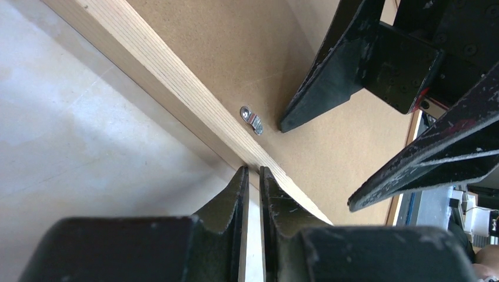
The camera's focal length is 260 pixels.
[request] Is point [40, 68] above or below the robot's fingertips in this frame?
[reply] above
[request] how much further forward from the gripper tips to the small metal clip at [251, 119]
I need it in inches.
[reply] 1.1
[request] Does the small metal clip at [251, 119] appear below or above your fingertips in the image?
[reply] above
